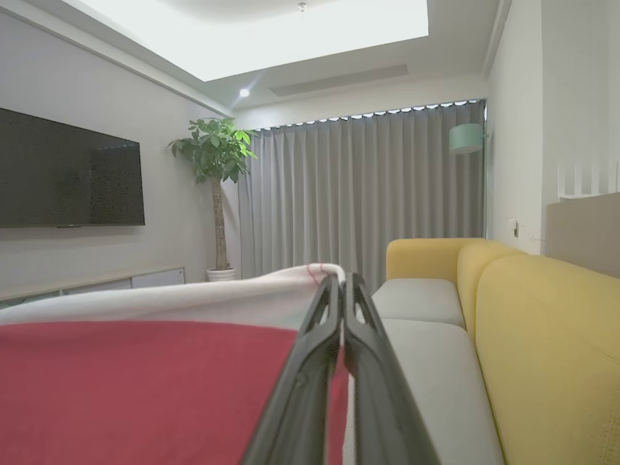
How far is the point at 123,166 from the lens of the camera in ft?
9.244

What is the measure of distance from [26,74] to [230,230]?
2.313 m

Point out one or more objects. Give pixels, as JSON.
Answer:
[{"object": "cloth", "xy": [120, 388]}]

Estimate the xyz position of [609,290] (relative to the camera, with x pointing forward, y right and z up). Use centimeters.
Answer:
(51.6, 54.9, -10.3)

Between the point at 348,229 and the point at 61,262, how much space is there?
2.674 metres

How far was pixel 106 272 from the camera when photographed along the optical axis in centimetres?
265.7

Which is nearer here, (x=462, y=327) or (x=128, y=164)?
(x=462, y=327)

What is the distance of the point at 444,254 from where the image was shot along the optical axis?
100.25 inches

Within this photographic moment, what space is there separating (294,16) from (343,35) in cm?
44.8

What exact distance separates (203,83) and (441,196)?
9.419 ft

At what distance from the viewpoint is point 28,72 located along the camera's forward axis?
229.0 cm

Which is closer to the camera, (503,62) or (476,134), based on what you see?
(503,62)

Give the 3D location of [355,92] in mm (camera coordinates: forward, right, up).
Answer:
(3785, 536, 1618)

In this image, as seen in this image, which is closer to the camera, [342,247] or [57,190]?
[57,190]

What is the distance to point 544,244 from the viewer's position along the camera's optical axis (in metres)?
1.407

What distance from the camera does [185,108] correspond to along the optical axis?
3.644 m

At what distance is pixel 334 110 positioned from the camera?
12.733 feet

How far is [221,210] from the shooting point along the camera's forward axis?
377.3cm
